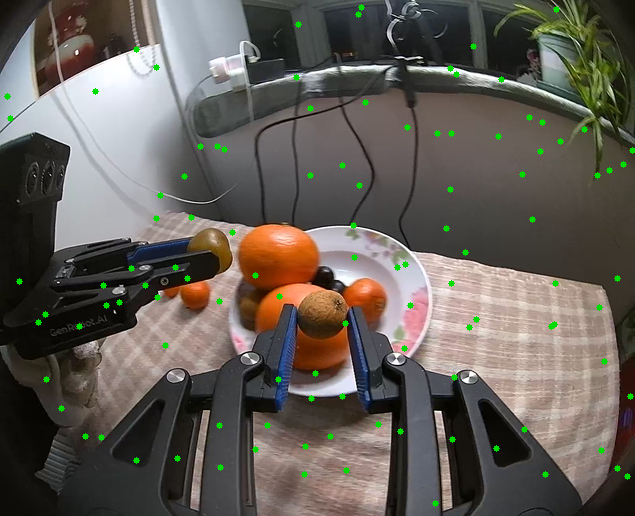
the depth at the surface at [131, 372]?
19.4 cm

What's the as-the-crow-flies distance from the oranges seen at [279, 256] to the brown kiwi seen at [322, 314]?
8.5 cm

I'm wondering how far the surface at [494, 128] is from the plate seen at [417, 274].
23.0 cm

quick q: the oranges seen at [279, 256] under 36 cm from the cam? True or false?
true

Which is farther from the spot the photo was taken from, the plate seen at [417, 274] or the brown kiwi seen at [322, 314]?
the plate

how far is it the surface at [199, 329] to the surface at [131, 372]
11.0 cm

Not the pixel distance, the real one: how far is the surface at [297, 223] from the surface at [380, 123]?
27.9 cm

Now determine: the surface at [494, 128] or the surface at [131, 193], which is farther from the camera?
the surface at [131, 193]

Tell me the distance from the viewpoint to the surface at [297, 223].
51.7 cm

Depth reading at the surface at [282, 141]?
39.5 cm

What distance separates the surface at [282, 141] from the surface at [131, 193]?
33.4 cm

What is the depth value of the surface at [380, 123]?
30.4 cm

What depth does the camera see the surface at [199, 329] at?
23.6 cm

